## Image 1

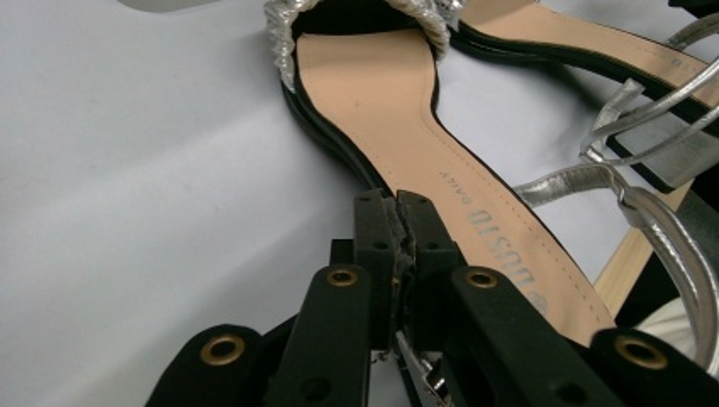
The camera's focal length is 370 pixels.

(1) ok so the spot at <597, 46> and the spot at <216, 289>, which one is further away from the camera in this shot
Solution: The spot at <597, 46>
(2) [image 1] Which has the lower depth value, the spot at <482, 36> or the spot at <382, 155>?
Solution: The spot at <382, 155>
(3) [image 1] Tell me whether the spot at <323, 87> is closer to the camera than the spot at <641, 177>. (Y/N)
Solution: Y
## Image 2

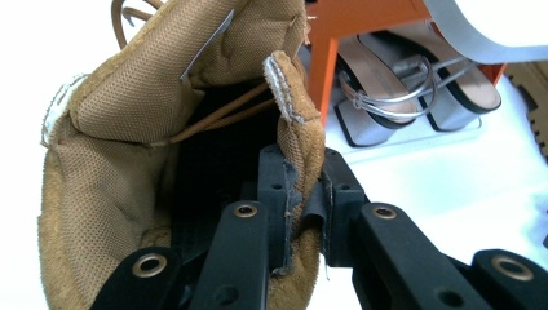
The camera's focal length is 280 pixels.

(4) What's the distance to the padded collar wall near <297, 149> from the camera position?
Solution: 92mm
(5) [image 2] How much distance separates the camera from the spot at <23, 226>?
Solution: 200mm
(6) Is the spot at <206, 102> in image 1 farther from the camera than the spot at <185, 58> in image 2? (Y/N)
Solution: Y
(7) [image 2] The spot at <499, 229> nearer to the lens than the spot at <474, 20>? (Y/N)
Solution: N
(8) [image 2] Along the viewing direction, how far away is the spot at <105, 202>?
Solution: 90mm
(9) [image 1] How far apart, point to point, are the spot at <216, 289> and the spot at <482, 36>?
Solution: 210mm
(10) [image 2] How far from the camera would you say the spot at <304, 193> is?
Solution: 90mm
